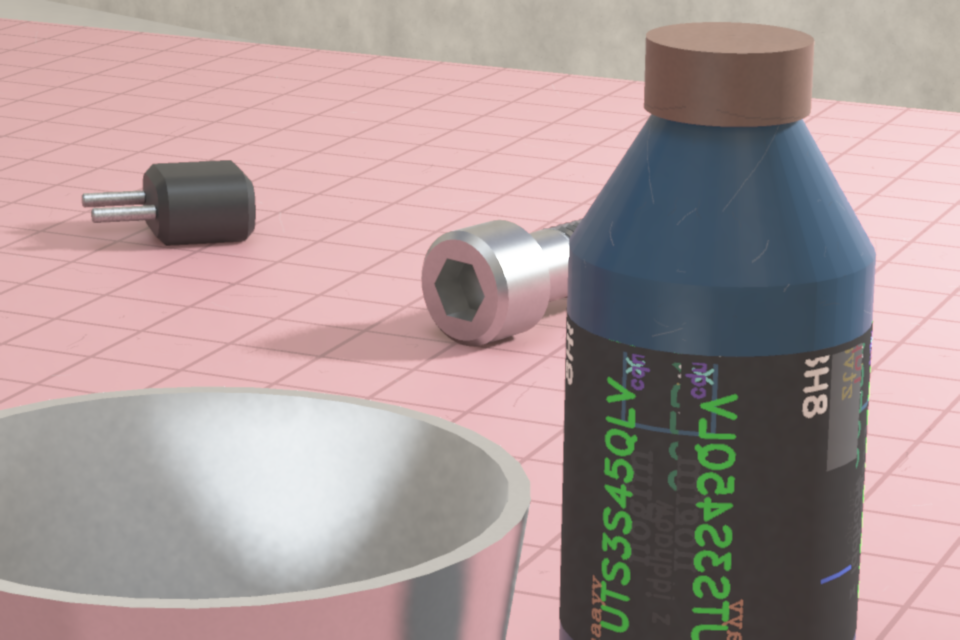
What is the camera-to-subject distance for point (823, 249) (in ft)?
1.718

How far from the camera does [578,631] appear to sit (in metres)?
0.550

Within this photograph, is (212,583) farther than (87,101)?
No

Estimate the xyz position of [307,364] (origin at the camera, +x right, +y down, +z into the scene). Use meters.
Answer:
(-0.044, 0.011, 0.769)

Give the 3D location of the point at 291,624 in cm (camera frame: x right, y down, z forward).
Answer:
(-2.3, 3.7, 36.5)

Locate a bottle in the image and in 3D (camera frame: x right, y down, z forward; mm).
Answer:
(717,361), at (41, 7, 520)

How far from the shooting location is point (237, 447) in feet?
1.462

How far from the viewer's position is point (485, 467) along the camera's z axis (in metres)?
0.419

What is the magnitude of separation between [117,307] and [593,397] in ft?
1.009

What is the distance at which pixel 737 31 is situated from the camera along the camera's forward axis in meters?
0.538

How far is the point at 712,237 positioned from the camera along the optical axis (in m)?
0.519

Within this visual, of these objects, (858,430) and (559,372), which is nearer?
(858,430)

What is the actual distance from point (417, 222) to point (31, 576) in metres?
0.484

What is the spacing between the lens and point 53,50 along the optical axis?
116.8 cm

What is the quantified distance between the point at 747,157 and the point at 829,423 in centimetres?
5.0

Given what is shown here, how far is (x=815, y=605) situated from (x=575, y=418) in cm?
5.5

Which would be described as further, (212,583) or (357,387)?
(357,387)

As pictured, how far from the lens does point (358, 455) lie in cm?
44.0
